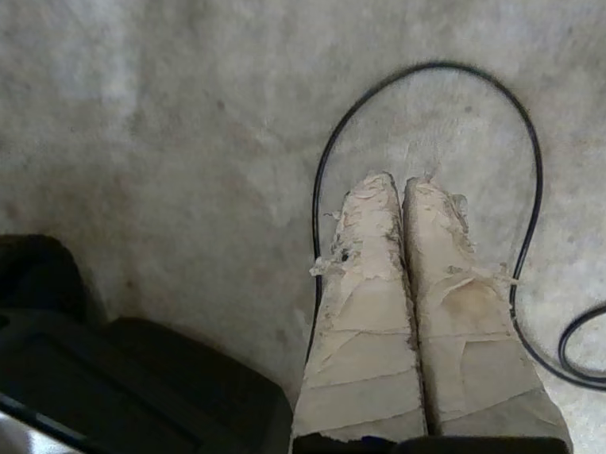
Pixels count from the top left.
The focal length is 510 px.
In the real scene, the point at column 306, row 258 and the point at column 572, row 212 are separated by 250 millimetres, point to point.
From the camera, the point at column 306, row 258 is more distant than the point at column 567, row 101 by 82 millimetres.
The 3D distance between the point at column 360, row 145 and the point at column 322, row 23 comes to 106 millimetres.
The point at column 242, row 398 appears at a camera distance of 466 millimetres.
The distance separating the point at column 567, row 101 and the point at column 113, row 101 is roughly 393 millimetres.
